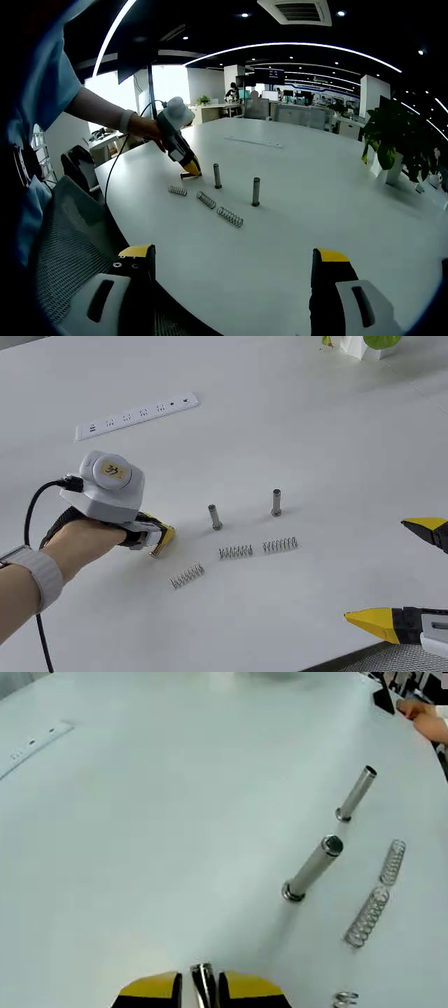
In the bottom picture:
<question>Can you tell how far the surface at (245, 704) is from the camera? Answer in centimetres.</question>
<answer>33.6 cm.</answer>
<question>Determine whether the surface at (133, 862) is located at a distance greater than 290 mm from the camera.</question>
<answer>No.</answer>
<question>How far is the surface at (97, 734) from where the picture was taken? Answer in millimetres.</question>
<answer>252 mm.</answer>
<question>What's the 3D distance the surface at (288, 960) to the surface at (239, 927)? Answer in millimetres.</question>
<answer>36 mm.</answer>
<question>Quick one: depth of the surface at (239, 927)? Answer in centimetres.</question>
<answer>13.8 cm.</answer>
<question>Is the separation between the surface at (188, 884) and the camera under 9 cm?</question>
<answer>No.</answer>
